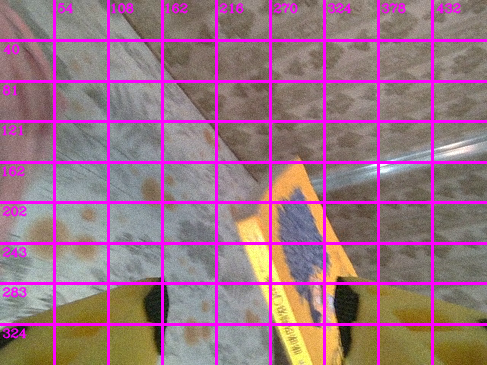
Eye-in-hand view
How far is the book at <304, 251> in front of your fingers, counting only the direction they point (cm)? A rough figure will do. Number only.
12
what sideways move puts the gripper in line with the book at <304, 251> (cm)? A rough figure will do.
right by 4
